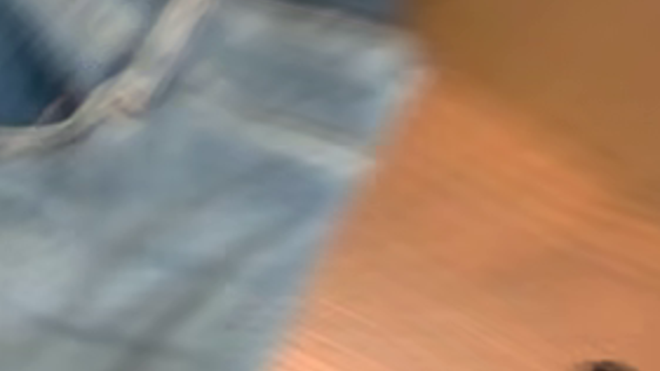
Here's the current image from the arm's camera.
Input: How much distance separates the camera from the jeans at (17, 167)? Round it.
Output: approx. 23 centimetres
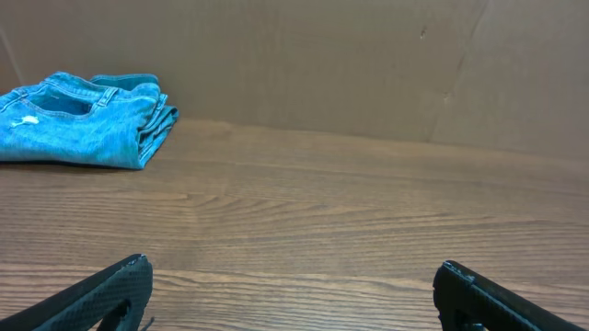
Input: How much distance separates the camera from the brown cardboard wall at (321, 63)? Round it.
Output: approx. 56 centimetres
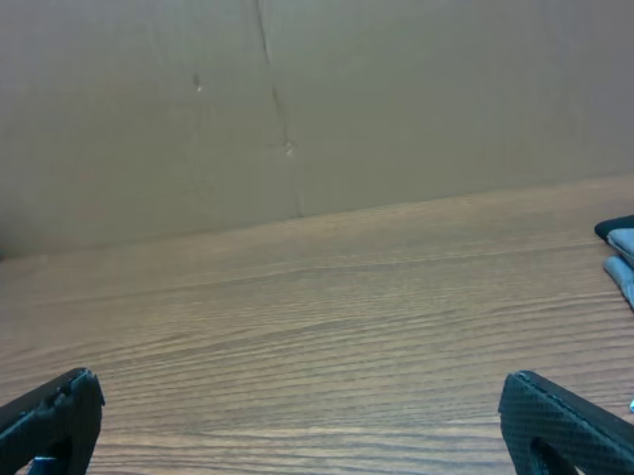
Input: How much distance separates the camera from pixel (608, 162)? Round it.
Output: approx. 58 centimetres
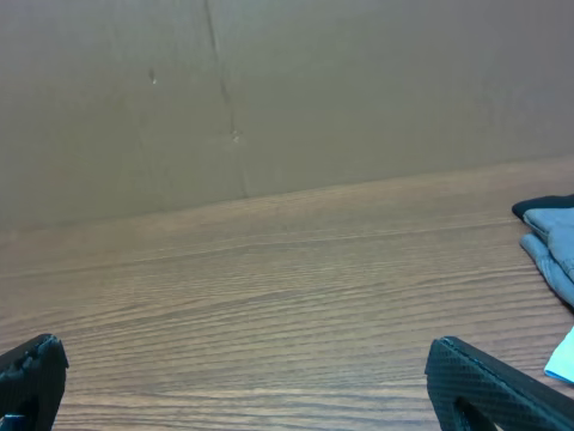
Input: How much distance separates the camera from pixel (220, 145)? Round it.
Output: approx. 60 centimetres
